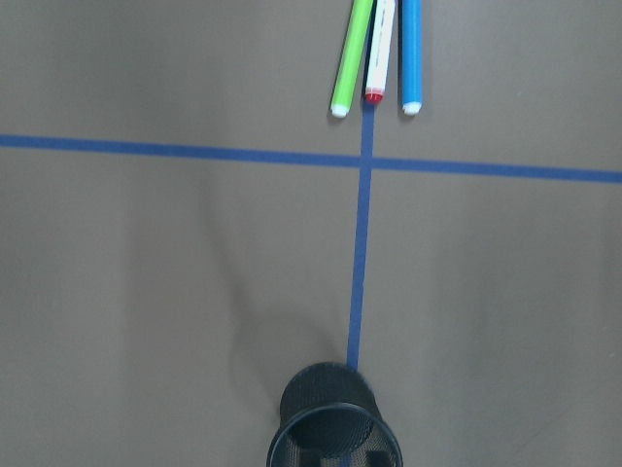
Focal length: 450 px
Operator: What's the depth of point (195, 87) in this frame, in metres? Just the number.
Robot: 0.381
Operator: Please report the distance between the lens and point (141, 16). (in metres) Just the number.
Robot: 0.378
Operator: What is the distance between the camera and point (314, 344), in metres? Just the number.
Robot: 0.387
Operator: Report the depth value at point (471, 304). (in metres) Just the number.
Robot: 0.387
Operator: What is the direct line distance between point (353, 150) and point (141, 16), in metres? Just the number.
Robot: 0.211
Operator: What's the range from the camera to point (280, 63), in metres? Just the number.
Robot: 0.381
Operator: What's the camera's distance to point (523, 68), in metres? Just the number.
Robot: 0.382
